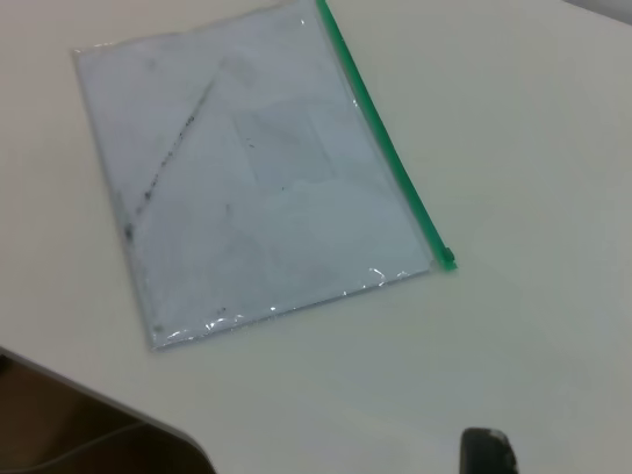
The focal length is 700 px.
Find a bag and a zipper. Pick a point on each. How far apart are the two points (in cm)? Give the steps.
Bag: pixel (256, 174), depth: about 58.4 cm
Zipper: pixel (383, 151), depth: about 60.9 cm
Difference across the image: about 10.9 cm
Depth difference = 60.9 - 58.4 = 2.5 cm
Straight-line distance = sqrt(difference across the image^2 + depth difference^2) = sqrt(10.9^2 + 2.5^2) = 11.2 cm
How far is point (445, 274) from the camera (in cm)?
55.1
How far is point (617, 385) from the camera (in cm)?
51.5
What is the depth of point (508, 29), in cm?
70.7
